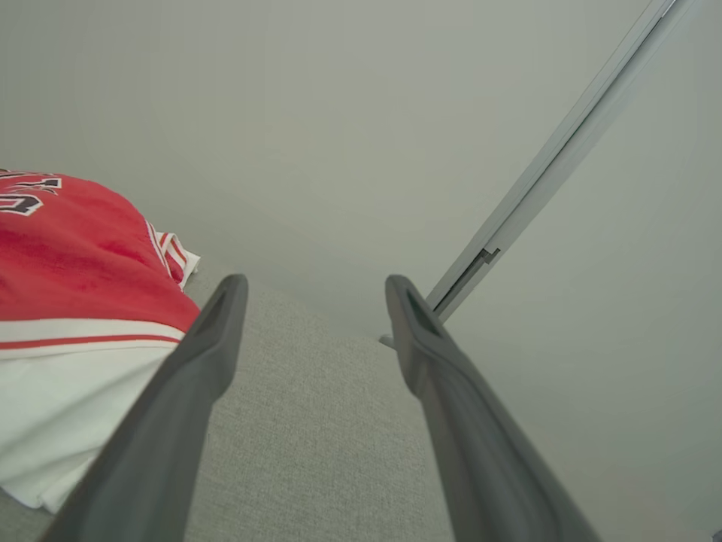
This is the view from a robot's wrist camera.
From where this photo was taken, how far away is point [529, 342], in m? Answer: Approx. 0.804 m.
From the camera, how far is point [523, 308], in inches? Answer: Approx. 30.4 in.
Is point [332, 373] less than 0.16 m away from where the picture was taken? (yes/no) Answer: No.
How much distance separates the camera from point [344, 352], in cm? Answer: Approx. 41.2 cm.
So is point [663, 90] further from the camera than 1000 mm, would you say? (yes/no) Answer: No.
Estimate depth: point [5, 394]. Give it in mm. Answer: Approx. 150 mm.
